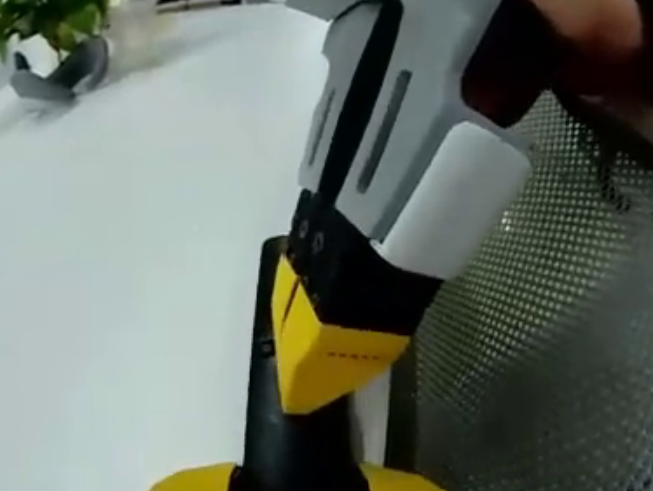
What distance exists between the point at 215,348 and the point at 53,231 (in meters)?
0.165

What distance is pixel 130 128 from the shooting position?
0.321 m

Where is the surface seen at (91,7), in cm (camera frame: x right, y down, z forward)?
(-36.2, -39.5, 41.0)

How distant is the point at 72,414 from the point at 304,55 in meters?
0.527

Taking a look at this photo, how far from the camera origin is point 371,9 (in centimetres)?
9.2

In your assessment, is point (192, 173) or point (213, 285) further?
point (192, 173)

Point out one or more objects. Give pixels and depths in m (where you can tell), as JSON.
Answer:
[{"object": "potted plant", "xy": [60, 0]}, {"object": "black remote control", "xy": [290, 446], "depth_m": 0.101}, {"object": "mesh chair", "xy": [632, 411]}]

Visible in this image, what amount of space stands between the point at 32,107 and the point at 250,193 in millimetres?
493

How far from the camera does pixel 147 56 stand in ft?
1.761

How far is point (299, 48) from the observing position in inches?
21.17

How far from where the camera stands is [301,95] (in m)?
0.365

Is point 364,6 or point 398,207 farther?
point 364,6

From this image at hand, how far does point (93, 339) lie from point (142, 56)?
57.4 centimetres

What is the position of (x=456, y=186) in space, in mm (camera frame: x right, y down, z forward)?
(24, -11, 65)

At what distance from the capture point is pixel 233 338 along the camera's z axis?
6.12 inches

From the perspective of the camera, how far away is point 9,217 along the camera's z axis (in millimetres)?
223

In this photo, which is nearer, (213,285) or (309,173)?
(309,173)

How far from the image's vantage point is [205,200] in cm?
22.8
